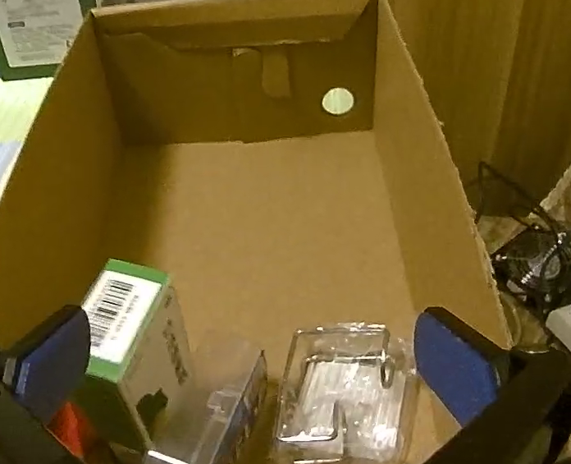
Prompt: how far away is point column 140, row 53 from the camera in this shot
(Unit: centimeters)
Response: The depth of point column 140, row 53 is 43.3cm.

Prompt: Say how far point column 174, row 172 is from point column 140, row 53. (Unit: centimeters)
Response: Going straight from point column 174, row 172 to point column 140, row 53 covers 9.7cm.

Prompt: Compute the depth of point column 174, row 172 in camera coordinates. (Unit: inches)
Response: In this image, the depth of point column 174, row 172 is roughly 18.7in.

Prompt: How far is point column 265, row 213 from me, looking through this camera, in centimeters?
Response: The estimated depth of point column 265, row 213 from the camera is 44.5cm.

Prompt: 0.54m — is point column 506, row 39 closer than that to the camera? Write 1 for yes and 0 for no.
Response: 0

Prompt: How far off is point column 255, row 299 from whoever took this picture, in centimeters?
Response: Point column 255, row 299 sits 39.5cm from the camera.

